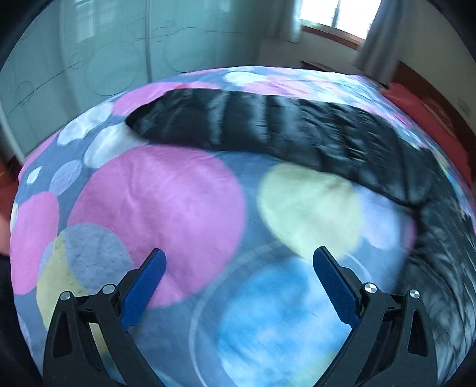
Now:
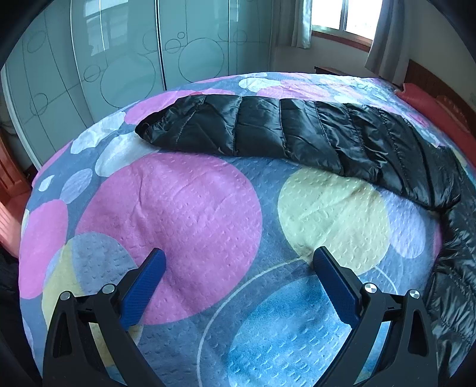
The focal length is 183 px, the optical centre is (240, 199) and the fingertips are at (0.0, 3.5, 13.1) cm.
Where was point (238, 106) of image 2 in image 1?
[224, 101]
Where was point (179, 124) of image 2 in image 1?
[167, 117]
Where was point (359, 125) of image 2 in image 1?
[340, 124]
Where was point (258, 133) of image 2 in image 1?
[242, 128]
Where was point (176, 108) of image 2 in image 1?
[164, 101]
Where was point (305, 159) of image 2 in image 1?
[286, 154]
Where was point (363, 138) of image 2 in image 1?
[343, 136]
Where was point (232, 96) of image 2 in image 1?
[219, 90]
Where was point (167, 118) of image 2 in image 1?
[156, 111]
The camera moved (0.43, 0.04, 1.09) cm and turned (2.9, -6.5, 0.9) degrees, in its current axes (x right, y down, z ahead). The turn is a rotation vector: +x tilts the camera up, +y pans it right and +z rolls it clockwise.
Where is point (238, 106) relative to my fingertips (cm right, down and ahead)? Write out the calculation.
In image 1: (224, 101)
Lens distortion: too large to triangulate
Depth by eye ≈ 18.4 cm
Right of the camera ≈ -0.2 cm
Down from the camera ≈ -10.3 cm
Offset = (right, down, depth) - fingertips = (-0.2, -10.3, 18.4) - (0.0, 3.5, 13.1) = (-0.2, -13.8, 5.3) cm
Between the fingers? no
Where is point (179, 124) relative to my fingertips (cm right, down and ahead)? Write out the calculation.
In image 1: (167, 117)
Lens distortion: too large to triangulate
Depth by eye ≈ 16.2 cm
Right of the camera ≈ -5.9 cm
Down from the camera ≈ -7.5 cm
Offset = (right, down, depth) - fingertips = (-5.9, -7.5, 16.2) - (0.0, 3.5, 13.1) = (-5.9, -11.0, 3.1) cm
Between the fingers? no
